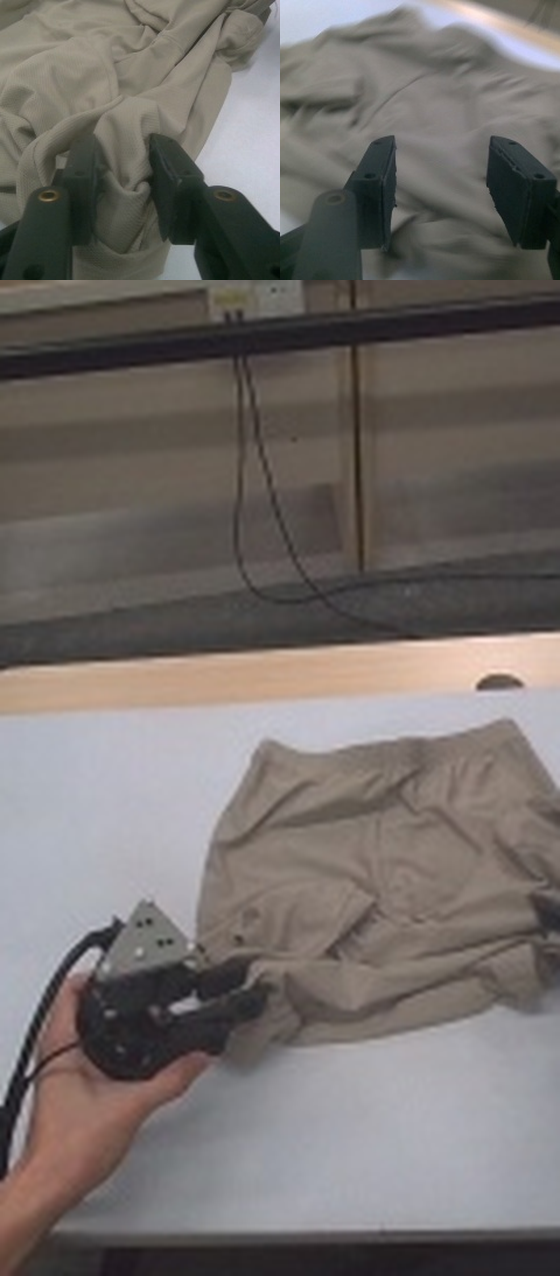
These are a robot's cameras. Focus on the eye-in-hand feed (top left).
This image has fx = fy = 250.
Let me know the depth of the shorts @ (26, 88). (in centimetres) ~13.8 centimetres
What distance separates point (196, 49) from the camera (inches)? ~8.7 inches
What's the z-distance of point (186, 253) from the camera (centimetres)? ~14.2 centimetres
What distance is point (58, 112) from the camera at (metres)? ~0.141 metres
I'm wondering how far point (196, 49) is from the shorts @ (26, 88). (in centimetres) ~14.5 centimetres
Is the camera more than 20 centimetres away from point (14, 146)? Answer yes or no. No
